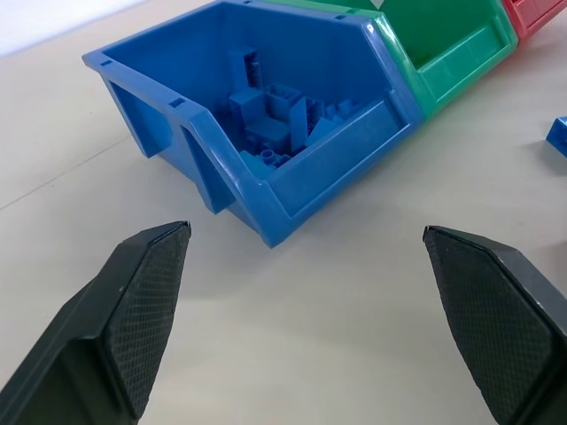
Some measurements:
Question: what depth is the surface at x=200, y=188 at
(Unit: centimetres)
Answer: 19.0 centimeters

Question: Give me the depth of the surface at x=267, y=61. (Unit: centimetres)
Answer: 26.4 centimeters

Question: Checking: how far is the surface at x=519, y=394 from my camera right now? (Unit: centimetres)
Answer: 6.4 centimeters

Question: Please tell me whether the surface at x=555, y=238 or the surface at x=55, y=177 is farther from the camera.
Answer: the surface at x=55, y=177

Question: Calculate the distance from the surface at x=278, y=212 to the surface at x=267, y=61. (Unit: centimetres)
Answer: 16.0 centimeters

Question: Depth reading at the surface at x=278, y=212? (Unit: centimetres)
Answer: 15.4 centimeters

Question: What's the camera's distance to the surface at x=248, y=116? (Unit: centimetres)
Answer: 25.0 centimeters

